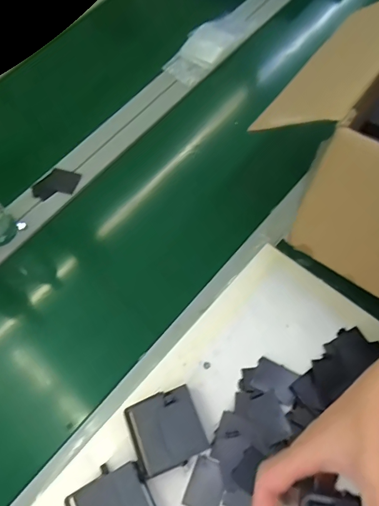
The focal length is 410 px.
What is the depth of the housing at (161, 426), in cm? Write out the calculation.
Edge pixels: (151, 395), (178, 466)
True span ≈ 10.3 cm
Span in pixels = √((178 - 151)² + (466 - 395)²) = 76 px
Distance from the camera = focal length · true span / span in pixels = 410 · 10.3 / 76 = 55.6 cm
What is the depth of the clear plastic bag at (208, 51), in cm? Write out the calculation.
Edge pixels: (167, 73), (231, 14)
True span ≈ 18.5 cm
Span in pixels = √((231 - 167)² + (73 - 14)²) = 87 px
Distance from the camera = focal length · true span / span in pixels = 410 · 18.5 / 87 = 87.2 cm
